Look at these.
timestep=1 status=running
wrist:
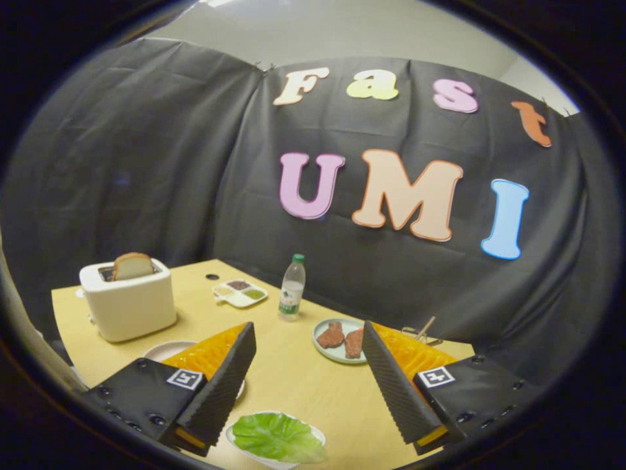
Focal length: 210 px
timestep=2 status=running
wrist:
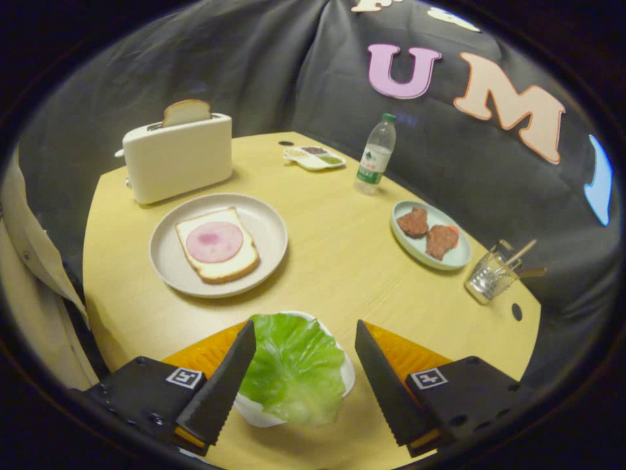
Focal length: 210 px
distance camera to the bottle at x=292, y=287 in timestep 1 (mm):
585
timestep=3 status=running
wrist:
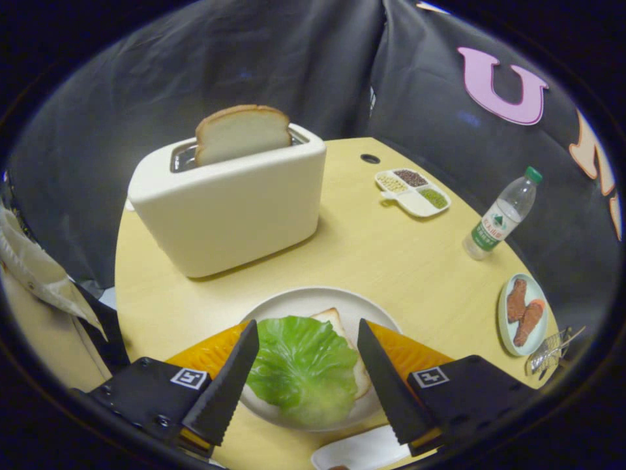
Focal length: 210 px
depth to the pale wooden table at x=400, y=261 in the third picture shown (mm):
326
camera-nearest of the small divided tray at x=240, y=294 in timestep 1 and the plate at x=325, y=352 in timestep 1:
plate
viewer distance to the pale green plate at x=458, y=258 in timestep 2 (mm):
365
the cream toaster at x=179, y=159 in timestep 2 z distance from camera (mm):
321
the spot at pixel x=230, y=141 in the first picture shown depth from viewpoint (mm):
1000
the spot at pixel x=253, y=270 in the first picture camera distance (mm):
979
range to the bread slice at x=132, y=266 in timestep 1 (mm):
324
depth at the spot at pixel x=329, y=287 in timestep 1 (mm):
826
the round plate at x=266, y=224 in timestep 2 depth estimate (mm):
348
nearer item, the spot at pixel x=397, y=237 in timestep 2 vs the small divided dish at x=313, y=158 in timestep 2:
spot at pixel x=397, y=237 in timestep 2
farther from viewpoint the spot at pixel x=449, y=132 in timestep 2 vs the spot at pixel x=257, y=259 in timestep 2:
spot at pixel x=449, y=132 in timestep 2
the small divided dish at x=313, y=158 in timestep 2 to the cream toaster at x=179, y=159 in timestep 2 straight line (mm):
383
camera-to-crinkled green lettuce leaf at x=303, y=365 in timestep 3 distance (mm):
169
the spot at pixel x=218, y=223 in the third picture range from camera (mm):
210
